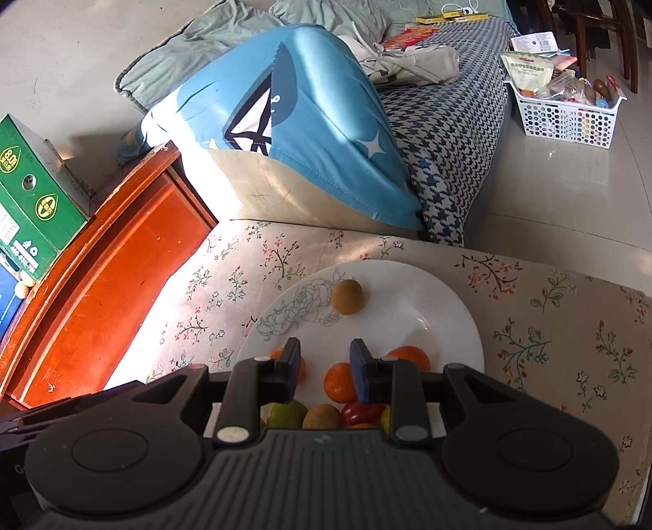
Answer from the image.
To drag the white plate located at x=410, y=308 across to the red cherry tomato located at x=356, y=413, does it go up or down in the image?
Down
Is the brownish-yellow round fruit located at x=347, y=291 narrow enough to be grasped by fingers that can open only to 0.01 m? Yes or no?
No
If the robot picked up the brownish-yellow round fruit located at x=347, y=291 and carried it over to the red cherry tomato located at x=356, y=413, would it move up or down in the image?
Down
